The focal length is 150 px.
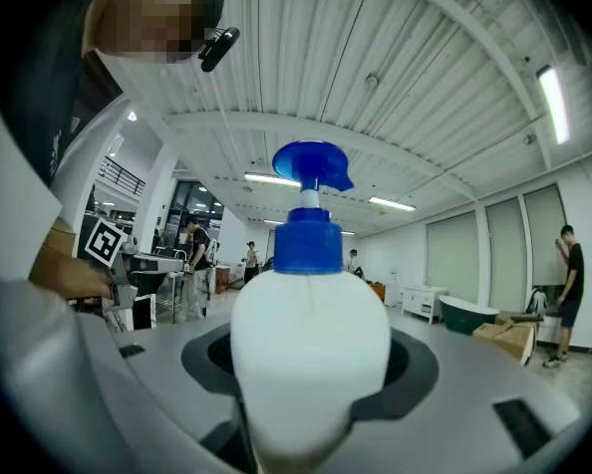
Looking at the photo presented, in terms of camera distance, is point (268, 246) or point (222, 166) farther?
point (268, 246)

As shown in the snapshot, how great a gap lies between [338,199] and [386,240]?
2933 millimetres

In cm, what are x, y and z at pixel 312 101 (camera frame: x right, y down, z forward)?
(15.8, -149.5, 130.3)

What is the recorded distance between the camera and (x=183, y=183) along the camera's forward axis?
7616 mm

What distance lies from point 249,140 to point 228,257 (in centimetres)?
604.5

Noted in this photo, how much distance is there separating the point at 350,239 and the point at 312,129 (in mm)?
6365

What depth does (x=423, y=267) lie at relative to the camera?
3259 mm

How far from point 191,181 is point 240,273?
6136 mm

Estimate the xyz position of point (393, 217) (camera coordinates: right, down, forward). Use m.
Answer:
(3.068, -0.614, 4.191)

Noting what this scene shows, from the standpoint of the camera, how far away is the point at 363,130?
5.158 feet

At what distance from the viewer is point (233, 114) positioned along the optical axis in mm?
1490

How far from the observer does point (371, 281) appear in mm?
5523

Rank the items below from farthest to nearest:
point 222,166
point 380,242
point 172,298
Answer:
point 380,242, point 222,166, point 172,298

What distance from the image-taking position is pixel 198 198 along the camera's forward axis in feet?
24.831

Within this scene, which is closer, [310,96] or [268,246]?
[310,96]

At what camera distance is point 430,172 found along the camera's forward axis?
169.4cm

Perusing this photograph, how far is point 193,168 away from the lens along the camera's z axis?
260.9 centimetres

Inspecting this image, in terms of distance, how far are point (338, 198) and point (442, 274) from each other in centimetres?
324.9

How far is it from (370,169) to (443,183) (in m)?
1.529

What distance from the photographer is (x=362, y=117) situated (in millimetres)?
1363

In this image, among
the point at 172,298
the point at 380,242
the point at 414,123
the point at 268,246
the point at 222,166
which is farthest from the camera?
the point at 268,246

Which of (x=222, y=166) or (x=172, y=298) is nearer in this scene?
(x=172, y=298)

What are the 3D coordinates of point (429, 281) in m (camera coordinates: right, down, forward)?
(3.464, 1.188, 3.027)
